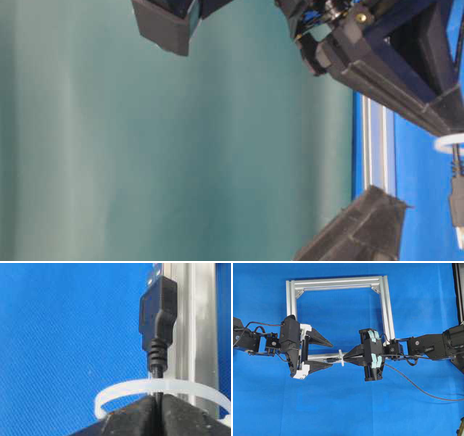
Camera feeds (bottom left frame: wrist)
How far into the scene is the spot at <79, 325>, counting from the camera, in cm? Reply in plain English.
The spot at <79, 325> appears at a camera distance of 26.6 centimeters.

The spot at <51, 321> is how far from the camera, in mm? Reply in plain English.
The z-distance from the camera to the spot at <51, 321> is 267 millimeters.

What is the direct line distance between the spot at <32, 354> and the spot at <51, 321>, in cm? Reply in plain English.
The actual distance between the spot at <32, 354> and the spot at <51, 321> is close to 2.1 centimeters.

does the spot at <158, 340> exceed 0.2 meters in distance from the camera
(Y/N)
N.

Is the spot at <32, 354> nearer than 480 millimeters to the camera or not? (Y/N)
Y.

